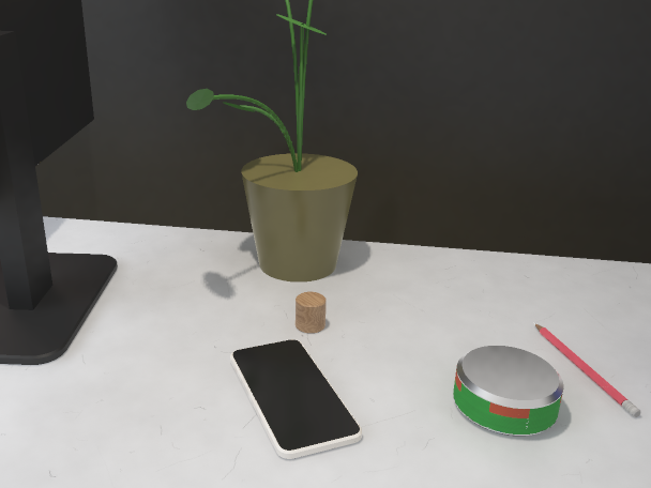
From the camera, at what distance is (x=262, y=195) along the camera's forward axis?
0.724 metres

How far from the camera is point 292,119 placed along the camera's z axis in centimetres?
103.0

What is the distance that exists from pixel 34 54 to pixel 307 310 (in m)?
0.411

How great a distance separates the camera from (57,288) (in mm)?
720

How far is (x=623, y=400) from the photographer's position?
23.18 inches

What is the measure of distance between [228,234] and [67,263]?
211 millimetres

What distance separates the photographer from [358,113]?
1.015m

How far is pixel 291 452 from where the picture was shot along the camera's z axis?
51.1 centimetres

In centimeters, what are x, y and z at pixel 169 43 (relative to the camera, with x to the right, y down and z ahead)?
(-23.5, -30.3, 100.2)

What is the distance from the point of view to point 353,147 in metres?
1.037

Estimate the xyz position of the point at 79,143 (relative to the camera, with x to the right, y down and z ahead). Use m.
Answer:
(-0.404, -0.165, 1.086)

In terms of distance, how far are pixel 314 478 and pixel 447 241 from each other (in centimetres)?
64.4

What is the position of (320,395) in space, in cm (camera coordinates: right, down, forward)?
(-0.4, 12.8, 57.4)

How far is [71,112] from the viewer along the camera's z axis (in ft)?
2.738

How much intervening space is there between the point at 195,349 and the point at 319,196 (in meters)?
0.206

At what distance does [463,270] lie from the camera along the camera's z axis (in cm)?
81.8
